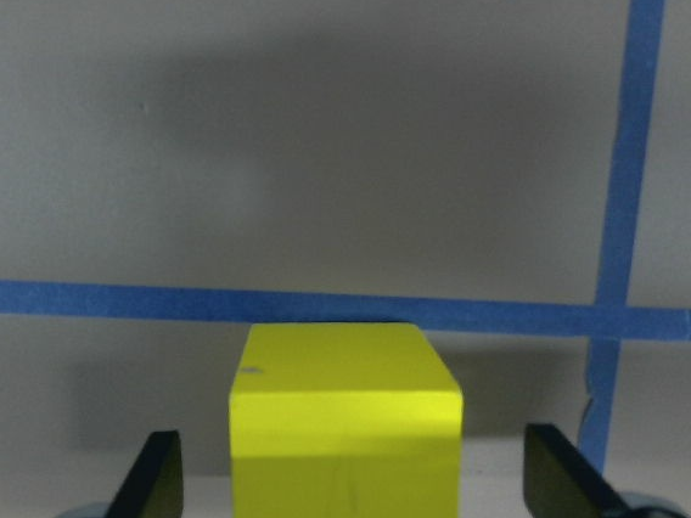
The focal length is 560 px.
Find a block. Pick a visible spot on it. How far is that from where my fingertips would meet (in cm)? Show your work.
Where the fingertips would meet: pixel (348, 441), depth ~ 16.0 cm
Block: pixel (346, 410), depth ~ 11.6 cm
Ahead = object depth - fingertip depth = 11.6 - 16.0 = -4.4 cm
Right of the fingertips ~ -0.4 cm
Down from the fingertips ~ -2.2 cm
Straight-line distance = sqrt(ahead**2 + right**2 + down**2) = sqrt((-4.4)**2 + (-0.4)**2 + (-2.2)**2) = 4.9 cm
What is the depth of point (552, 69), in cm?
15.9
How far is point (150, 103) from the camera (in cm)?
15.8
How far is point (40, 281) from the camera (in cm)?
16.3
